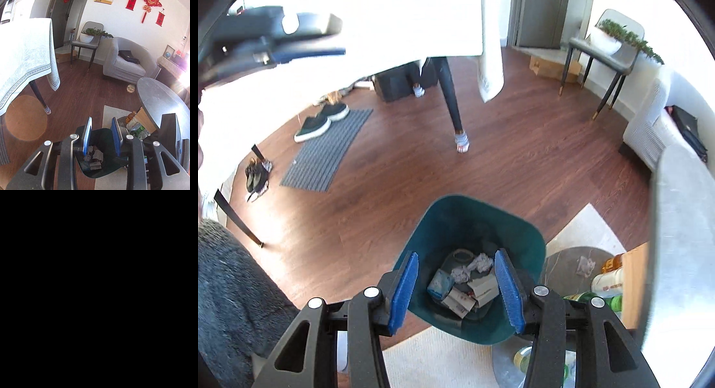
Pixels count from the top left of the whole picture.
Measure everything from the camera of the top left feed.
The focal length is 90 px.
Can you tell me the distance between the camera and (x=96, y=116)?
0.822 metres

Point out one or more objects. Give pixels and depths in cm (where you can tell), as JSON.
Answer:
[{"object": "bin", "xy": [102, 171], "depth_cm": 43.8}, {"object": "armchair", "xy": [126, 62], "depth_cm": 110.7}, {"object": "round grey side table", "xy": [165, 102], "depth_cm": 31.6}, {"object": "plant", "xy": [87, 38], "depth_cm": 116.7}, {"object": "cloth-covered dining table", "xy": [14, 58]}]

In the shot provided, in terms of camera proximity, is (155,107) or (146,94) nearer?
(155,107)

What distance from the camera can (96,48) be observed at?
3.861 ft

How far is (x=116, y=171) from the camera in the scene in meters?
0.463

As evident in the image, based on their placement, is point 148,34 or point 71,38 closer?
point 148,34

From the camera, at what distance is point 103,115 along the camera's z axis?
85.4 cm

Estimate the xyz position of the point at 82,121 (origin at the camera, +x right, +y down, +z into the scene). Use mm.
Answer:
(-112, 226, 756)

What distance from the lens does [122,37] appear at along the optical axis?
1.337m

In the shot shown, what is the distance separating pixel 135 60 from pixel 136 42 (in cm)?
51.0

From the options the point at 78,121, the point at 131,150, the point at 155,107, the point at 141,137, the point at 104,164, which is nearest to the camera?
the point at 131,150

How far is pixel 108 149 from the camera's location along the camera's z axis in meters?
0.483

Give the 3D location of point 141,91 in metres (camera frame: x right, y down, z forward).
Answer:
(0.184, -0.015, 0.323)

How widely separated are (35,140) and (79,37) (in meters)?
1.538

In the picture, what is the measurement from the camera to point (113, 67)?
1.124m

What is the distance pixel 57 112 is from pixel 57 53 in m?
1.674

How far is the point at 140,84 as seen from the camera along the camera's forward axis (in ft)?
1.198

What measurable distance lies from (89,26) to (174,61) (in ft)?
5.909
